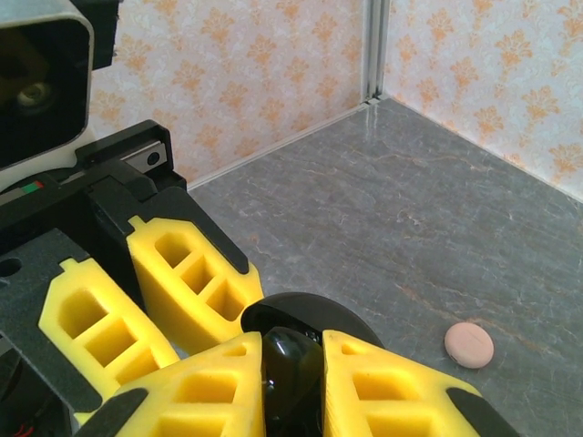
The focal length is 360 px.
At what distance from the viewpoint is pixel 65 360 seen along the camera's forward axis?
0.278ft

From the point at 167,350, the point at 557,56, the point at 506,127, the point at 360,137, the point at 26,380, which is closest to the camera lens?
the point at 167,350

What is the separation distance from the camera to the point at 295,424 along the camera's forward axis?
85 millimetres

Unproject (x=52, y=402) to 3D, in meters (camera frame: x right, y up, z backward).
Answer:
(-0.275, -0.212, -0.399)

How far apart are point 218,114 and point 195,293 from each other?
2.035 feet

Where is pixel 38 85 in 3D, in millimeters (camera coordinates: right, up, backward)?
(-54, 27, -74)

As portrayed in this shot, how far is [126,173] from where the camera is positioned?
0.391ft

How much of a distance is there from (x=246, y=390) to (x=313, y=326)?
31mm

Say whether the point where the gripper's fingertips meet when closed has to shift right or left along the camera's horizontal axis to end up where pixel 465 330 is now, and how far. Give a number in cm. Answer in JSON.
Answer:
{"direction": "right", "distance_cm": 19.2}

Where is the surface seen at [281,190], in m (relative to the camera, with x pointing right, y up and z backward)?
(-0.024, 0.043, -0.617)

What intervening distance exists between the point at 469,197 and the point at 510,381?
280mm

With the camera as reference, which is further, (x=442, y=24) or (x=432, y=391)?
(x=442, y=24)

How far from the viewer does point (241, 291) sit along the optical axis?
11.3 cm

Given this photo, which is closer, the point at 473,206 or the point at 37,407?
the point at 37,407

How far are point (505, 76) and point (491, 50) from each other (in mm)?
48

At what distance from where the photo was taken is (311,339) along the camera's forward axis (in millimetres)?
88

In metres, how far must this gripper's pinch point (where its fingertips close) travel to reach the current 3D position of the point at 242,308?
0.027

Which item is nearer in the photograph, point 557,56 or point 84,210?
point 84,210

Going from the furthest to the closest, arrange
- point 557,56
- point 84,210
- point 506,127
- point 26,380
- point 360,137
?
point 360,137 → point 506,127 → point 557,56 → point 26,380 → point 84,210

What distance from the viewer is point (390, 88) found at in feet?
2.661

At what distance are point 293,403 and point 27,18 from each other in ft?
0.306

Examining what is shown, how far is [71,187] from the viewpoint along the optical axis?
111 millimetres

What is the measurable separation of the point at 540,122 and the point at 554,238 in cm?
19.0

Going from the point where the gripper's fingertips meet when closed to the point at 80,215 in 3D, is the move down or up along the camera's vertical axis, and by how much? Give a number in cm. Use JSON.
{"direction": "up", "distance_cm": 3.5}

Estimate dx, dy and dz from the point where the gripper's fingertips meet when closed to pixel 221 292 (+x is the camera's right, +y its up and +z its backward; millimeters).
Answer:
(-24, 11, -20)

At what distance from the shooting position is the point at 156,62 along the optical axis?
1.869 ft

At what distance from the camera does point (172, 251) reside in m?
0.117
